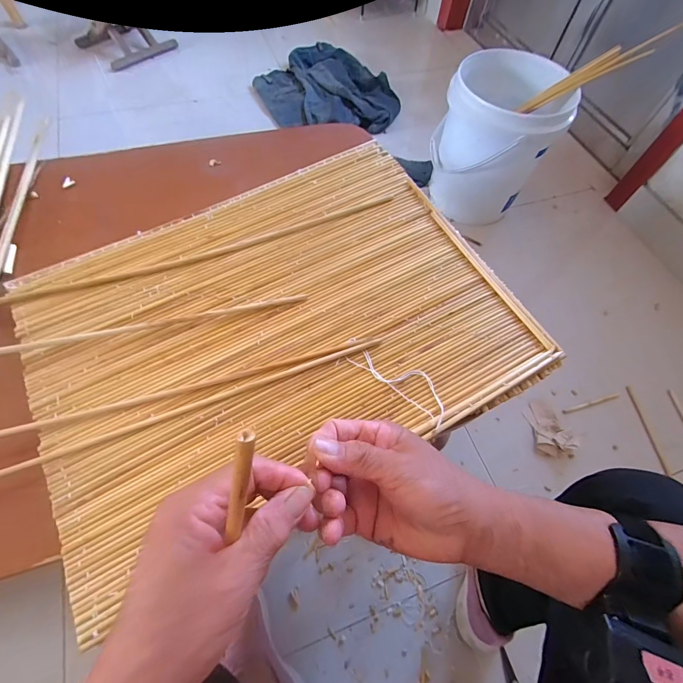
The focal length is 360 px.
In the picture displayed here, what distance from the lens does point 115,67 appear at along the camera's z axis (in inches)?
54.40

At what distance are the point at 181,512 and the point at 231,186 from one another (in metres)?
0.540

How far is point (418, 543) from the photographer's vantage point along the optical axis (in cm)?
23.1

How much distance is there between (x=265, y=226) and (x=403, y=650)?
72.1 cm

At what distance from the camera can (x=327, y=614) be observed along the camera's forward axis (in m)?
0.622

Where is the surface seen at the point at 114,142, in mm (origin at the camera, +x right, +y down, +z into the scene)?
(-754, -659, 1189)

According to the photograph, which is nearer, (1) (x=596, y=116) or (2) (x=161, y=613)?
(2) (x=161, y=613)

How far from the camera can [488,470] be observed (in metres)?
0.754

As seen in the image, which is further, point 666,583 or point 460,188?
point 460,188

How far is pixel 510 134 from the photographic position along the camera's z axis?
2.666 ft

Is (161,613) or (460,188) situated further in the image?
(460,188)

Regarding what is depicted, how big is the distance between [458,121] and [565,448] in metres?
0.811

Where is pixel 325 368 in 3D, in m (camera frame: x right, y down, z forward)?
(-0.018, 0.031, 0.405)

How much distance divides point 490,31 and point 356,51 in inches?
26.05

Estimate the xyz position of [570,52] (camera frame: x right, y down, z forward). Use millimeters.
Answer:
(795, -1001, 1243)

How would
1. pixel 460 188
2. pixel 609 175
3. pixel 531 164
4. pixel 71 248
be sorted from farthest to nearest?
pixel 609 175 > pixel 460 188 > pixel 531 164 > pixel 71 248

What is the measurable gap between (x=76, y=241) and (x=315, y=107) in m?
1.064

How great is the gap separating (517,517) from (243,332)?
32.7 cm

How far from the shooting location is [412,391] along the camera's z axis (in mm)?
394

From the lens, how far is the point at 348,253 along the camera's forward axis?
0.485m

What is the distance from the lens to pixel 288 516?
0.662ft

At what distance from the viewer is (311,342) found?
16.59 inches

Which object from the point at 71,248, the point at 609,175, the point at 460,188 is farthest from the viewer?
the point at 609,175
